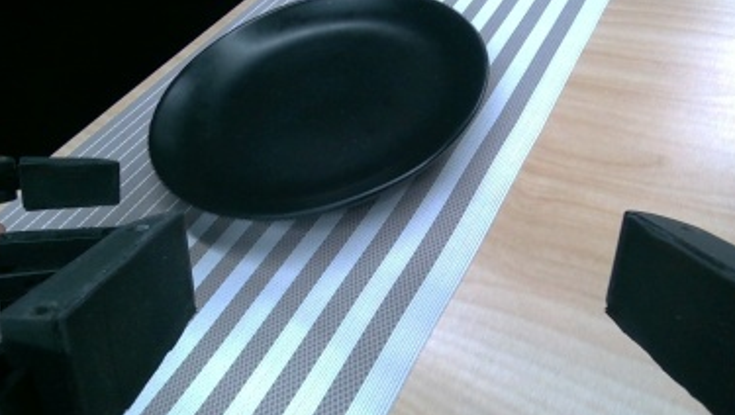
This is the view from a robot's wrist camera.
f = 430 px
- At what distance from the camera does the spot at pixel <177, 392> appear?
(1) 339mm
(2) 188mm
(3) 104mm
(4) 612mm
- 2
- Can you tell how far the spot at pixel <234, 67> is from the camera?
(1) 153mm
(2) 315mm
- 2
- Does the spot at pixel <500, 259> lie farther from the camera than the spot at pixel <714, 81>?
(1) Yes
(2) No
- 2
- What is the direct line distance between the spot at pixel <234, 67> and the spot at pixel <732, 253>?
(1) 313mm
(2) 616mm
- 1
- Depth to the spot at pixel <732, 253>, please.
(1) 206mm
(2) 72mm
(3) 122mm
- 2
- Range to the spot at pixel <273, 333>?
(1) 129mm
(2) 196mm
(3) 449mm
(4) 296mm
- 2
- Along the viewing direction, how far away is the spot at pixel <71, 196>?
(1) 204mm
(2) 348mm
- 1
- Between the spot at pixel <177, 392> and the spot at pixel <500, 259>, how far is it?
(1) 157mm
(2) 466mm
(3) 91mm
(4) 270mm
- 1
